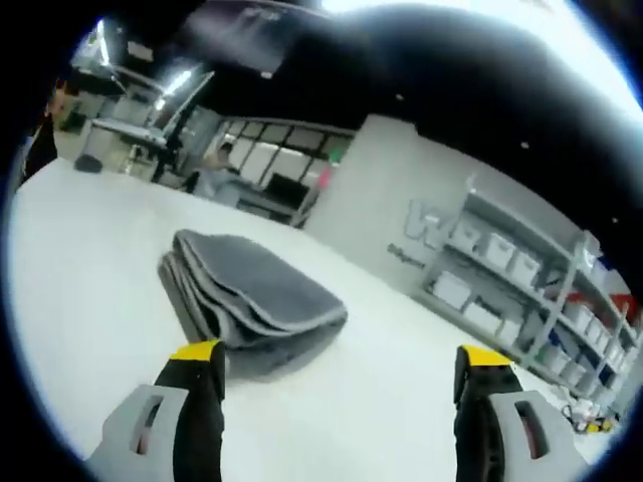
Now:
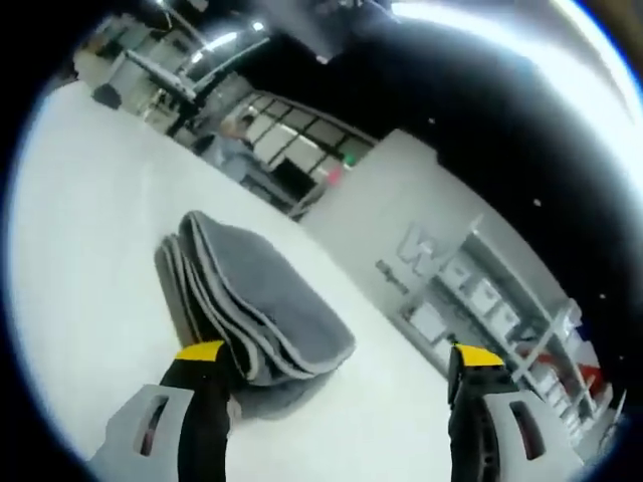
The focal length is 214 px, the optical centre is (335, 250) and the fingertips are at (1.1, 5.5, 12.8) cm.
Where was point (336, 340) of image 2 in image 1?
[318, 305]
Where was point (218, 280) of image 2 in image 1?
[203, 272]
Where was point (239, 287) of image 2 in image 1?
[220, 274]
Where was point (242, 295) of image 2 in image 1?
[223, 280]
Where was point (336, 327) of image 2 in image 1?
[319, 295]
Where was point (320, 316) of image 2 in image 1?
[301, 287]
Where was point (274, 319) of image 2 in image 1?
[246, 291]
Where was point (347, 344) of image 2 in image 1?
[331, 308]
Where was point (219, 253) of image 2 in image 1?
[203, 254]
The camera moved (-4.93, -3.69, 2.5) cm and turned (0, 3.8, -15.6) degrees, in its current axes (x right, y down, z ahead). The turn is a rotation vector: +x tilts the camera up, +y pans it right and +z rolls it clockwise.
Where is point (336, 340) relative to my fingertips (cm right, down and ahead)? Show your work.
Same point in image 1: (318, 305)
Lens distortion: small
Without the rotation = (318, 305) rotated by (0, -3.8, 15.6) degrees = (289, 297)
Disparity in x = 289 - 336 = -47 px
Pixels from centre = 289 - 335 = -46 px
Depth = (focal length * move right - pixels from centre * move ahead) / disparity = (214 * (-4.93) - (-46) * 2.5) / (-47) = (-1055.02 - (-115)) / (-47) = -940.02 / (-47) = 20.0 cm
Right of the camera ≈ 0.1 cm
Down from the camera ≈ 9.1 cm
From the fingertips = (right, down, depth) - fingertips = (0.1, 9.1, 20.0) - (1.1, 5.5, 12.8) = (-1.0, 3.6, 7.2) cm
Would the fingertips close on that exact spot? no
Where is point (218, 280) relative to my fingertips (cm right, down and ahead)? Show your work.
Same point in image 1: (203, 272)
Lens distortion: too large to triangulate
Estimated depth ≈ 13.7 cm
Right of the camera ≈ -8.4 cm
Down from the camera ≈ 2.2 cm
From the fingertips = (right, down, depth) - fingertips = (-8.4, 2.2, 13.7) - (1.1, 5.5, 12.8) = (-9.5, -3.3, 0.9) cm
Would the fingertips close on that exact spot? no
